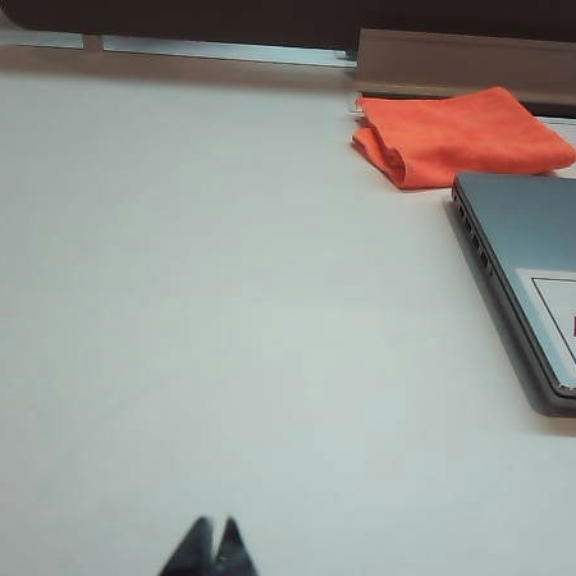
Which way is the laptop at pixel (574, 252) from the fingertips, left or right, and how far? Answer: right by 19.2 centimetres
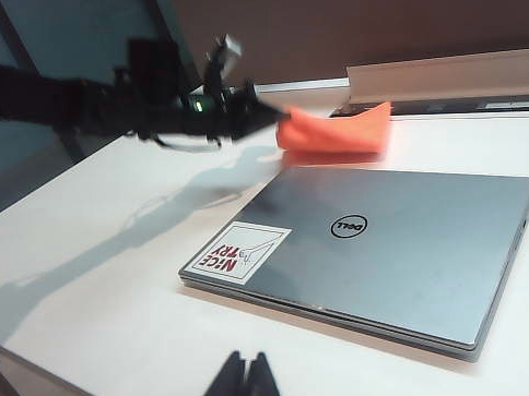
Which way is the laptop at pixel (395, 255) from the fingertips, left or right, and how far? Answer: right by 9.6 centimetres
